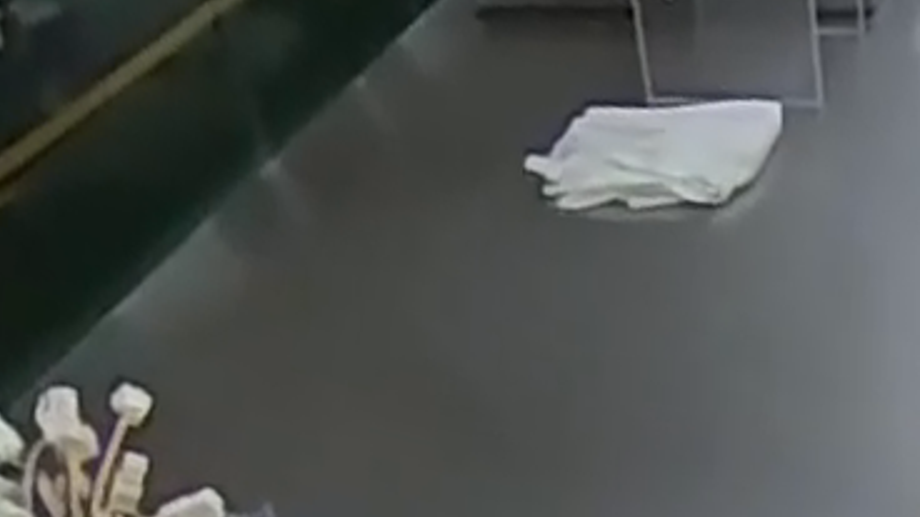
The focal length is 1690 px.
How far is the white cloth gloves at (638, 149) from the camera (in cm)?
132.7
